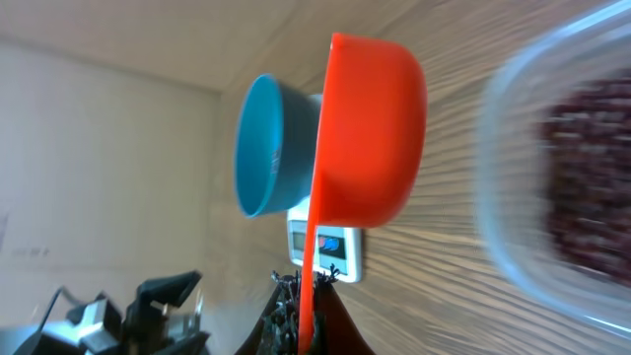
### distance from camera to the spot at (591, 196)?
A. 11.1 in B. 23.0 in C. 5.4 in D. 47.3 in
C

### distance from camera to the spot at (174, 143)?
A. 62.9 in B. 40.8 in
B

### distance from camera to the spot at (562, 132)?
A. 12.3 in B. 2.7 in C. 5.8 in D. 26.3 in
C

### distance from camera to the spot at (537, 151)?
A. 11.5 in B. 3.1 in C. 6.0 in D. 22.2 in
C

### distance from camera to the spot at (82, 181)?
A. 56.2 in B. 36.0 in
B

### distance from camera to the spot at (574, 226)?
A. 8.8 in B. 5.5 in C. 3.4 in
B

